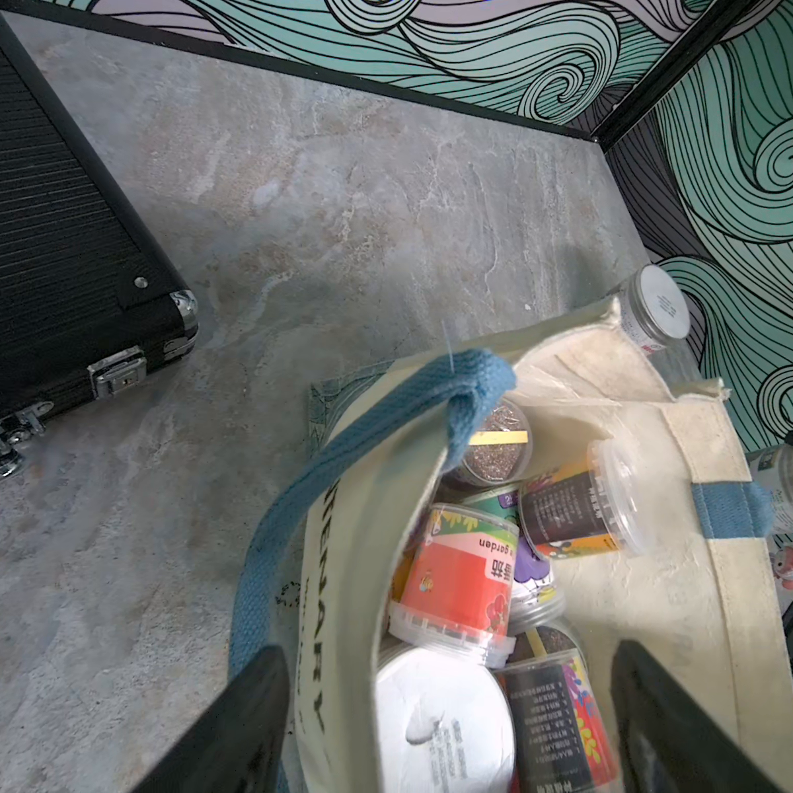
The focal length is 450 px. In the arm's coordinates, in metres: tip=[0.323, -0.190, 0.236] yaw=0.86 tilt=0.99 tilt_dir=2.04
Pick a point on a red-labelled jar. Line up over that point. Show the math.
Red-labelled jar: at (458, 577)
Going straight down, the gripper lands at: (263, 628)
Gap right in the image ≈ 0.075 m
Gap up in the image ≈ 0.025 m
Image right, in the arm's axes = (cos(yaw), sin(yaw)) = (cos(0.86), sin(0.86)) = (0.652, 0.758)
Image up, in the arm's axes = (-sin(yaw), cos(yaw)) = (-0.758, 0.652)
Move = gap right * image right + gap up * image up = 0.075 * (0.652, 0.758) + 0.025 * (-0.758, 0.652) = (0.030, 0.073) m
Target = tip + move = (0.323, -0.190) + (0.030, 0.073) = (0.353, -0.117) m
Distance to move = sqrt(0.030^2 + 0.073^2) = 0.079 m
Already lined up (within 0.02 m)? 0.079 >= 0.02, so no
